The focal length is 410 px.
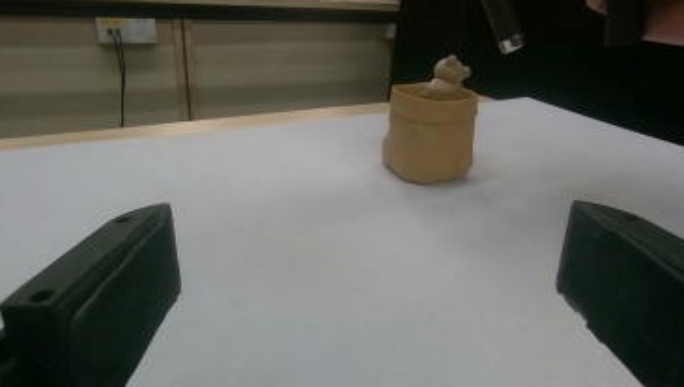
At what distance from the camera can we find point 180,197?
310 mm

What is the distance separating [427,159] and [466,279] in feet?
0.424

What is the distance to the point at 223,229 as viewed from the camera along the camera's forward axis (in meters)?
0.278

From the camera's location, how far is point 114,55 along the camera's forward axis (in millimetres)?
1273

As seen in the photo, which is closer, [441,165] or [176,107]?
[441,165]

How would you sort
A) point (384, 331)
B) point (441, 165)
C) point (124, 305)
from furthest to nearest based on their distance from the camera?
point (441, 165), point (384, 331), point (124, 305)

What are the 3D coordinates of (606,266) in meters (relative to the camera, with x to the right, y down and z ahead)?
(0.048, 0.013, 0.075)

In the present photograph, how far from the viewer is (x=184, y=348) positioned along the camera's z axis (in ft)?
0.615

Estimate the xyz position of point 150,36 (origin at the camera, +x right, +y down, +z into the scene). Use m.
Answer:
(-0.627, -0.514, 1.290)

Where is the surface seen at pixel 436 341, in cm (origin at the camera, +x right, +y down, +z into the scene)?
(4.8, 7.5, 20.8)

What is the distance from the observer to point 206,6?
50.59 inches

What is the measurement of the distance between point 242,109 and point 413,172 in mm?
1348

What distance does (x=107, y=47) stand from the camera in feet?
4.116

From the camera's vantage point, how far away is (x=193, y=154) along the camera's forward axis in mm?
381

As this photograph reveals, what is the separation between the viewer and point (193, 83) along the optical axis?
1.448 meters

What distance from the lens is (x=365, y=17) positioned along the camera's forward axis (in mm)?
1545

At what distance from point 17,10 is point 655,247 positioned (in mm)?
1481

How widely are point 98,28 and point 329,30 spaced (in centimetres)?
82.5

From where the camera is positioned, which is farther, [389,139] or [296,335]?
[389,139]

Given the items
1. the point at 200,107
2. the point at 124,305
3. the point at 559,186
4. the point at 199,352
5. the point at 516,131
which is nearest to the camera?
the point at 124,305

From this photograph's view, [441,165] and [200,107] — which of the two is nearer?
[441,165]

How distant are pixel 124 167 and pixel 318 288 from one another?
0.223 m

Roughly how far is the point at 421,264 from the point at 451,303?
0.037 meters
